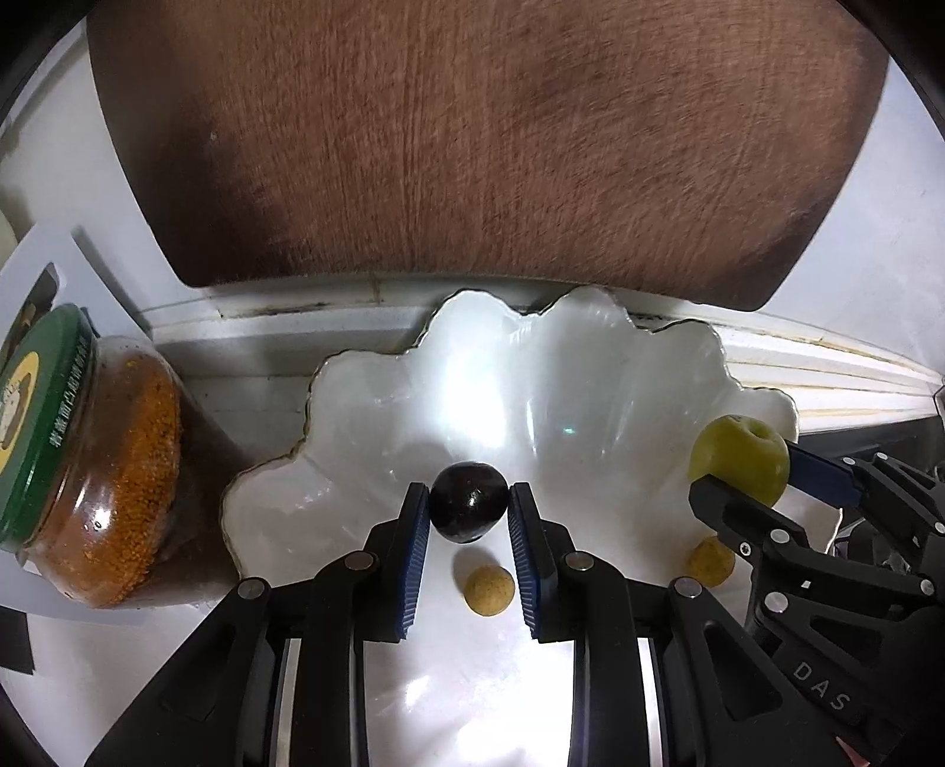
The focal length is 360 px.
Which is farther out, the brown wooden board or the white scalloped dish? white scalloped dish
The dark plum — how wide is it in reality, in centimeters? 2.8
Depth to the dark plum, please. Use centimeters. 11.2
